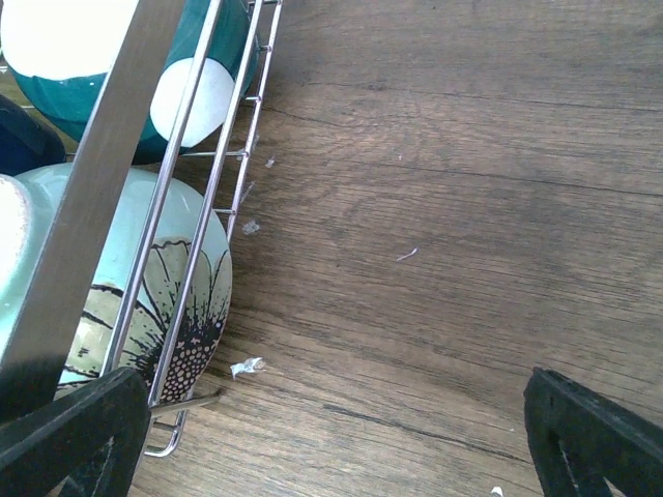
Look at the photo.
the surface at 391,112 z distance from camera = 203 millimetres
the surface at 163,298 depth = 139 millimetres
the surface at 516,51 z-depth = 195 millimetres
the surface at 300,181 observed depth = 204 millimetres
estimated depth of the surface at 157,240 = 140 millimetres
camera range to the surface at 152,468 = 178 millimetres
Euclidean distance the surface at 516,51 to the surface at 391,112 = 67 millimetres
depth at the surface at 303,81 = 223 millimetres
